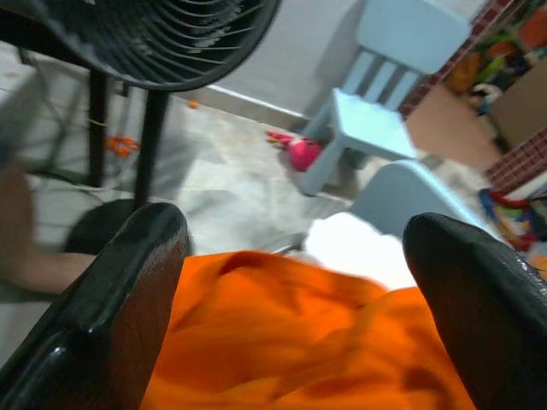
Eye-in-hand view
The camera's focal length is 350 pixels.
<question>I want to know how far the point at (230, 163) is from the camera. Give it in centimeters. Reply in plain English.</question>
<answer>The point at (230, 163) is at a depth of 121.2 centimeters.</answer>
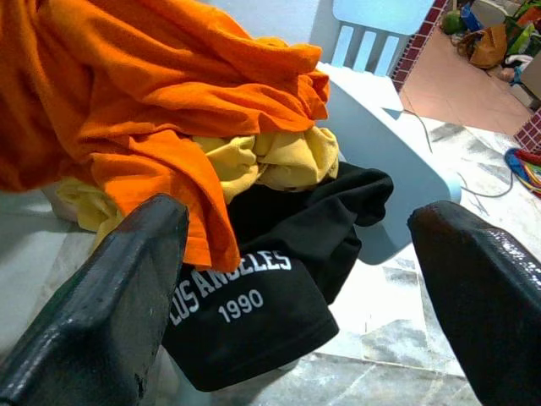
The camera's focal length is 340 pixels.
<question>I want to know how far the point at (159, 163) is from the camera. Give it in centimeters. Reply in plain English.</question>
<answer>The point at (159, 163) is at a depth of 25.9 centimeters.</answer>
